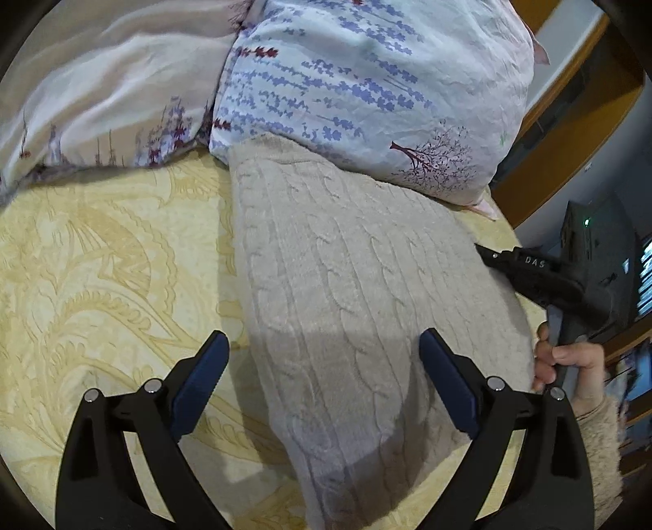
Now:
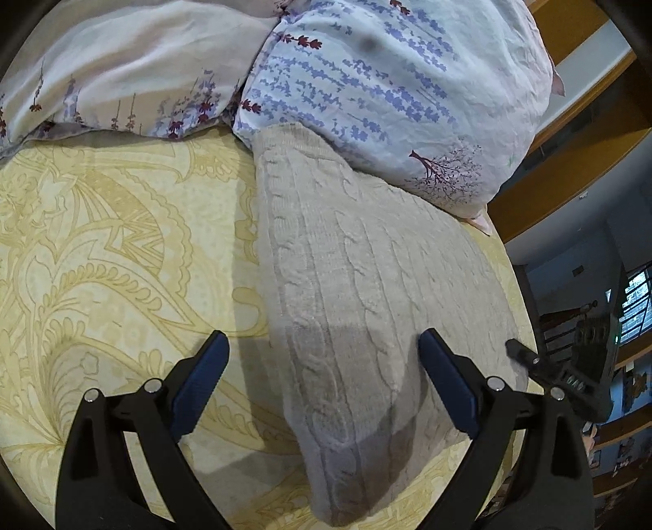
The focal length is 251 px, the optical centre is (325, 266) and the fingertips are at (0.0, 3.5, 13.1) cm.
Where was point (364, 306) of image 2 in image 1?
[339, 306]
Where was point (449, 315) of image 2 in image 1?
[444, 309]
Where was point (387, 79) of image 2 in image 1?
[351, 73]
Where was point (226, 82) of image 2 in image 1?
[195, 105]
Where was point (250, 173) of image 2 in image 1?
[229, 189]
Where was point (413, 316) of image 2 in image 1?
[397, 314]
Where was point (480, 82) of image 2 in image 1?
[452, 60]
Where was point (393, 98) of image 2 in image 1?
[360, 92]
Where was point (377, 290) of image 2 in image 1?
[354, 289]
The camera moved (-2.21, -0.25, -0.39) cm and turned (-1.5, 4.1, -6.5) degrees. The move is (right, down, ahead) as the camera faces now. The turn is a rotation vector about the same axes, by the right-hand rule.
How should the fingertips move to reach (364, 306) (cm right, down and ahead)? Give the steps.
Match in image 1: (339, 306)
Lens distortion: small
Corrected for the turn = (339, 306) rotated by (1.5, -4.1, 6.5) degrees = (317, 300)
Parallax in x = 317 − 364 = -47 px
Pixels from centre = 317 − 325 = -8 px
Depth = (focal length × move right − pixels from centre × move ahead) / parallax = (251 × (-2.21) − (-8) × (-0.39)) / (-47) = (-554.71 − 3.12) / (-47) = -557.83 / (-47) = 11.9 cm
Right of the camera = (x − centre x) × depth / focal length = (364 − 325) × 11.9 / 251 = 1.8 cm
Down from the camera = (y − centre y) × depth / focal length = (306 − 266) × 11.9 / 251 = 1.9 cm
From the fingertips = (right, down, depth) − fingertips = (1.8, 1.9, 11.9) − (0.0, 3.5, 13.1) = (1.8, -1.6, -1.2) cm
Would the fingertips close on that exact spot? no
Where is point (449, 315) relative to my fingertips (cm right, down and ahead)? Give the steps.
Match in image 1: (444, 309)
Lens distortion: too large to triangulate
Depth ≈ 15.0 cm
Right of the camera ≈ 8.3 cm
Down from the camera ≈ 3.3 cm
From the fingertips = (right, down, depth) − fingertips = (8.3, 3.3, 15.0) − (0.0, 3.5, 13.1) = (8.3, -0.2, 1.9) cm
Would the fingertips close on that exact spot? no
